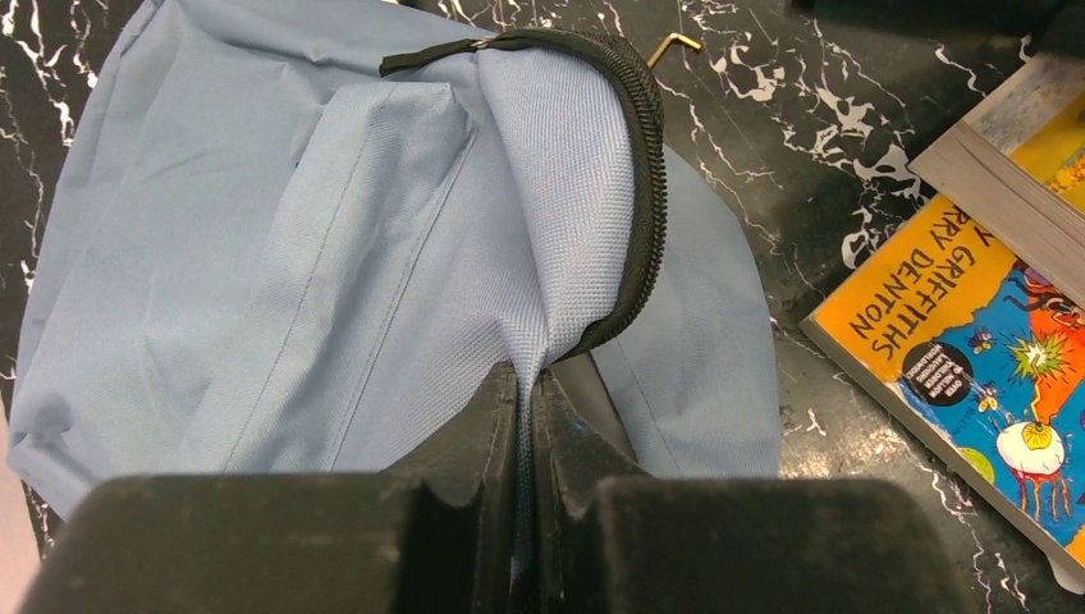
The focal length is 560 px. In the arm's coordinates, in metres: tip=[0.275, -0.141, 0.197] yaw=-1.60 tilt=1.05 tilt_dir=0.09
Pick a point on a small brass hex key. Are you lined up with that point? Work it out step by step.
Small brass hex key: pixel (691, 42)
Spot straight below the gripper: (562, 386)
Offset right in the image ≈ 0.068 m
Offset up in the image ≈ 0.211 m
Image right, in the arm's axes = (cos(yaw), sin(yaw)) = (cos(-1.60), sin(-1.60)) = (-0.029, -1.000)
Image up, in the arm's axes = (-sin(yaw), cos(yaw)) = (1.000, -0.029)
Move = offset right × image right + offset up × image up = 0.068 × (-0.029, -1.000) + 0.211 × (1.000, -0.029) = (0.209, -0.074) m
New position = tip + move = (0.275, -0.141) + (0.209, -0.074) = (0.484, -0.215) m
Length of the move = √(0.209² + (-0.074)²) = 0.222 m
Lined up (within 0.02 m)? 0.222 ≥ 0.02, so no
